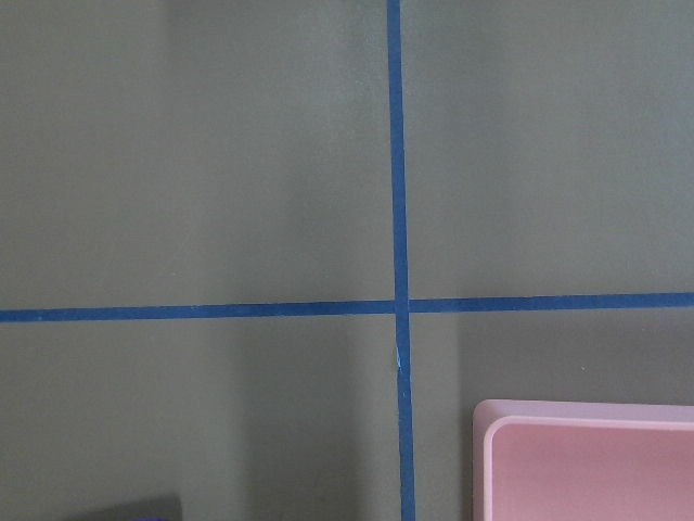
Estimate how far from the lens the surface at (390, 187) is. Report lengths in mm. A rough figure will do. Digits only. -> 385
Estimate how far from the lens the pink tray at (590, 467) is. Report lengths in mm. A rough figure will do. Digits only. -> 351
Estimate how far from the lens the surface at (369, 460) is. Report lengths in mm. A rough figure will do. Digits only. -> 368
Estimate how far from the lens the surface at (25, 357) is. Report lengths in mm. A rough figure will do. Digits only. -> 402
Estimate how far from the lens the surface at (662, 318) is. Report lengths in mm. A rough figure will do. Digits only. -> 358
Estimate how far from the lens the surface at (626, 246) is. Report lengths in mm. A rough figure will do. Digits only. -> 364
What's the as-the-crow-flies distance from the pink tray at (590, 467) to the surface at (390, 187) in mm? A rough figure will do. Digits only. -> 246
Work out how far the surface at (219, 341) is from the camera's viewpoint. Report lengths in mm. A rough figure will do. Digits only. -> 387
